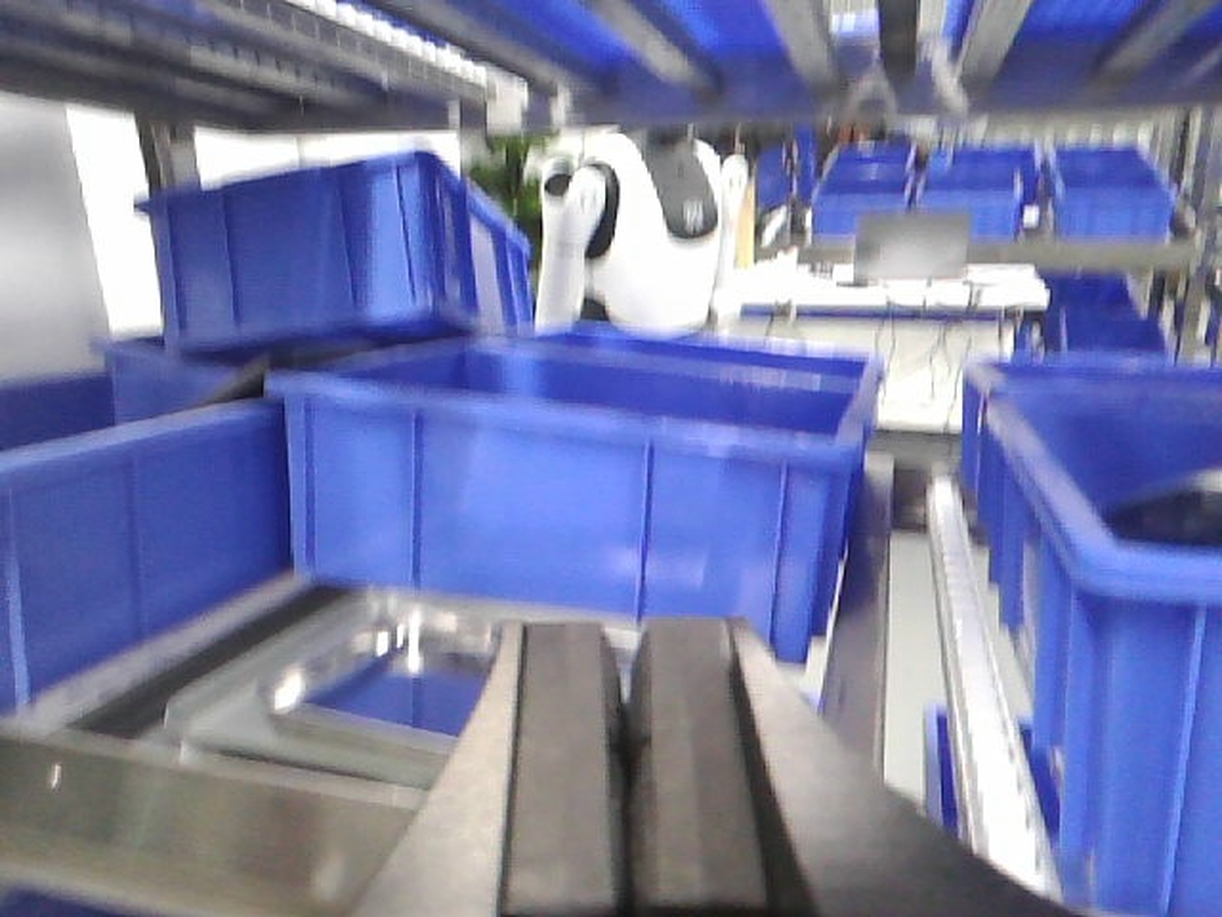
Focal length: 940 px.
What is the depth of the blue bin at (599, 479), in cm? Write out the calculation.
Physical span ≈ 45.3 cm
Edges: (286, 442), (851, 509)
Span in pixels = √((851 − 286)² + (509 − 442)²) = 569 px
Distance from the camera = focal length × physical span ÷ span in pixels = 940 × 45.3 ÷ 569 = 74.8 cm
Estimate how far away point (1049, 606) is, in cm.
50.8
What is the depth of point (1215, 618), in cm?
38.5
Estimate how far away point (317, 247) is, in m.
1.020
